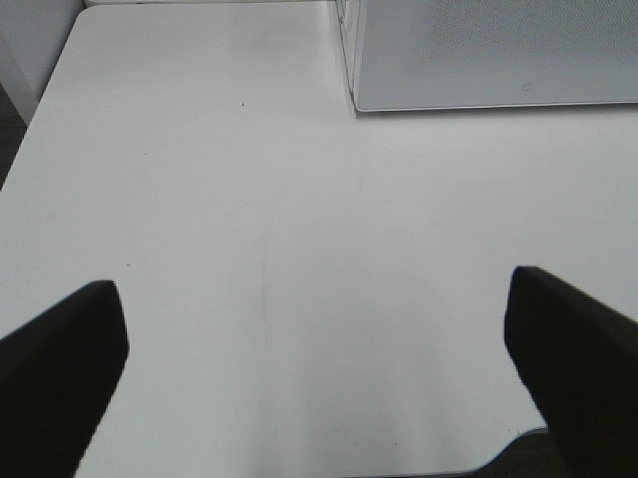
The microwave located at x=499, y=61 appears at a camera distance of 491 millimeters.
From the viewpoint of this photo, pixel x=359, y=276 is 417 millimeters away.
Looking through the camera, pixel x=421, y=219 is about 456 millimeters away.
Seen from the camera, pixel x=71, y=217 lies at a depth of 454 millimeters.
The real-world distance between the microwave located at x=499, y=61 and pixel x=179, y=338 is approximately 395 millimeters.
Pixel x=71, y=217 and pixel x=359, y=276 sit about 268 millimeters from each other.
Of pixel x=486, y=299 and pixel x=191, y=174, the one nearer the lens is pixel x=486, y=299.
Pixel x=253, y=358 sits 370 millimeters from the camera.
